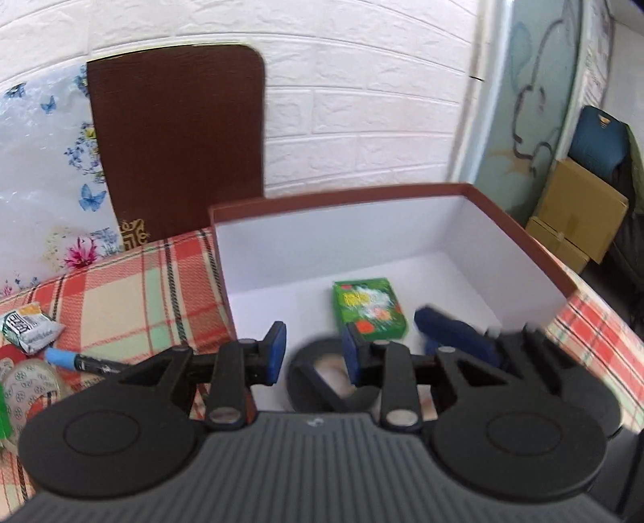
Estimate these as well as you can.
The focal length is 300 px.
Prompt: Where in the image can you see the green carton?
Response: (x=368, y=307)

Prompt: Depth of the plaid cloth seen at (x=132, y=289) from the viewer? Measure in millimetres.
Response: I'd estimate 268 mm.

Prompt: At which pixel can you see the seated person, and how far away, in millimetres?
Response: This image doesn't seem to have a seated person in it.

Prompt: Depth to the open box seen at (x=519, y=233), please. Measure in millimetres.
Response: That's 244 mm.

Prompt: distance between the spot at pixel (x=383, y=233) and the brown board seen at (x=176, y=149)? Measure in millimetres.
Response: Approximately 246 mm.

Prompt: Has the spot at pixel (x=311, y=486) got more than 30 mm of space between it and the camera?
Response: yes

Prompt: What distance is the spot at pixel (x=420, y=281) from the camera at? Measure in millimetres.
Response: The spot at pixel (x=420, y=281) sits about 317 mm away.

